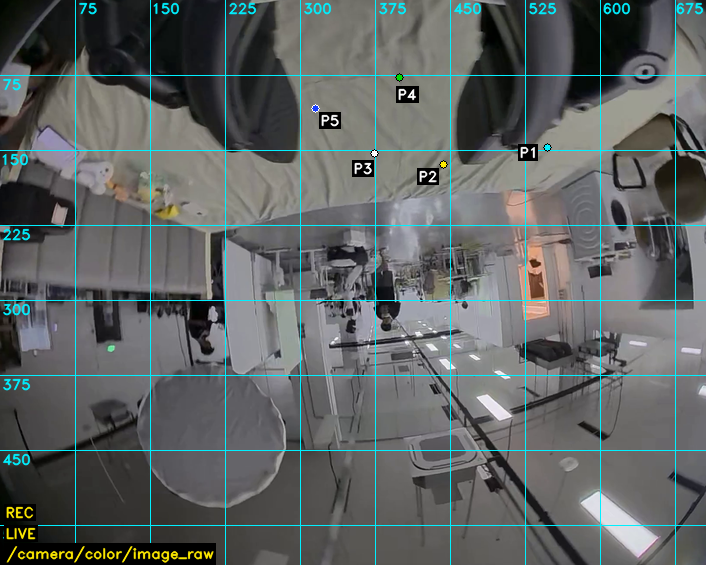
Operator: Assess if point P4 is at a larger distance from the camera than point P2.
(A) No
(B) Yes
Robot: (A) No
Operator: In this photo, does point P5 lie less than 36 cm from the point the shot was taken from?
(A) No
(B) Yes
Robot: (A) No
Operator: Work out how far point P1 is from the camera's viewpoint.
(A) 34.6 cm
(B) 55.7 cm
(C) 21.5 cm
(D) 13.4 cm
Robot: (B) 55.7 cm
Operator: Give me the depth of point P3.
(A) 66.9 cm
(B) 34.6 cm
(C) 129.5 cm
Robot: (A) 66.9 cm
